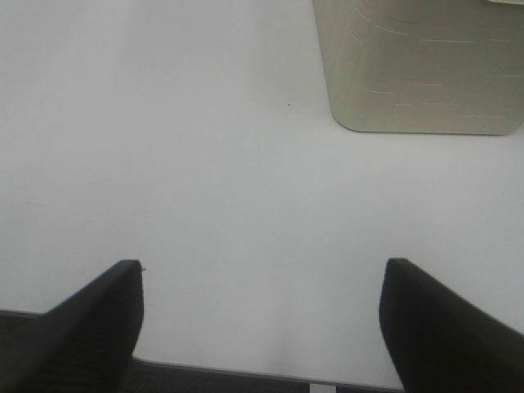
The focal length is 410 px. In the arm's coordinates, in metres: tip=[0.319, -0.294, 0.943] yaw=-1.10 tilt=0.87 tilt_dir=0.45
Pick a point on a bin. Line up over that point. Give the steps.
Bin: pixel (417, 74)
Where the gripper would land: (246, 361)
Gap right in the image ≈ 0.148 m
Gap up in the image ≈ 0.229 m
Image right, in the arm's axes = (cos(yaw), sin(yaw)) = (cos(-1.10), sin(-1.10)) = (0.454, -0.891)
Image up, in the arm's axes = (-sin(yaw), cos(yaw)) = (0.891, 0.454)
Move = gap right · image right + gap up · image up = 0.148 · (0.454, -0.891) + 0.229 · (0.891, 0.454) = (0.271, -0.028) m
Target = tip + move = (0.319, -0.294) + (0.271, -0.028) = (0.590, -0.322) m
Distance to move = √(0.271² + (-0.028)²) = 0.272 m
Lined up before moving (within 0.02 m)? 0.272 ≥ 0.02, so no
